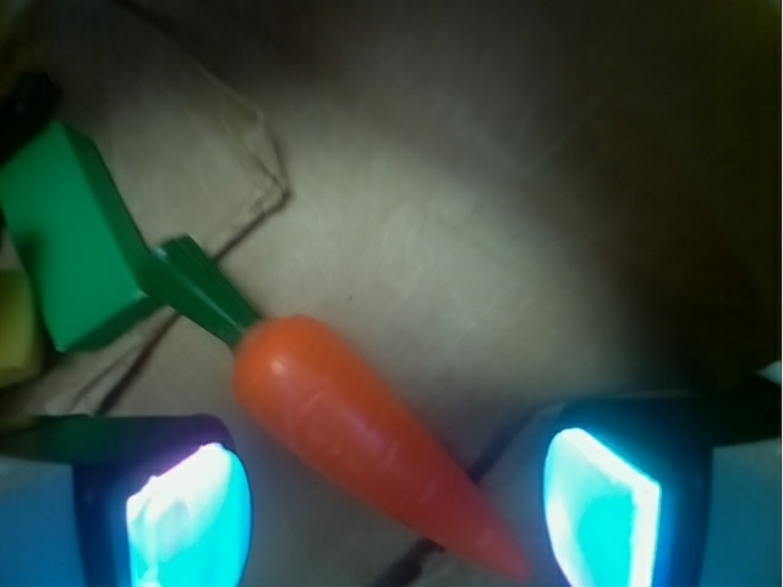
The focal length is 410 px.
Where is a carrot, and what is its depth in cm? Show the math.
Location: (302, 382)
Edges: (351, 493), (418, 421)
Size in the image = √((418 − 351)² + (493 − 421)²) = 98 px
True size ≈ 2.3 cm
Distance from the camera = focal length × true size ÷ size in the image = 410 × 2.3 ÷ 98 = 9.6 cm
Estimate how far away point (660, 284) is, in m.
0.108
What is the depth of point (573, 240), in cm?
11.2
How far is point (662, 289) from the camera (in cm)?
10.8
